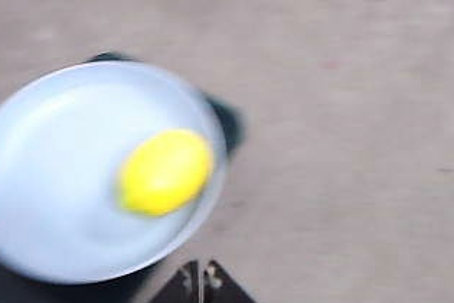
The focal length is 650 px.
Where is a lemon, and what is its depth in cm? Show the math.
Pixel: (163, 170)
Edge pixels: (121, 208), (207, 140)
Size in the image = √((207 - 121)² + (208 - 140)²) = 110 px
Physical size ≈ 8.5 cm
Distance = focal length · physical size / size in the image = 650 · 8.5 / 110 = 50.2 cm
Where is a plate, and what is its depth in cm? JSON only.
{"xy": [45, 173], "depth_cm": 54.7}
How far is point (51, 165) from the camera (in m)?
0.551
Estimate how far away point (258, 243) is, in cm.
50.0
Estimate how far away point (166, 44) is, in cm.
61.2
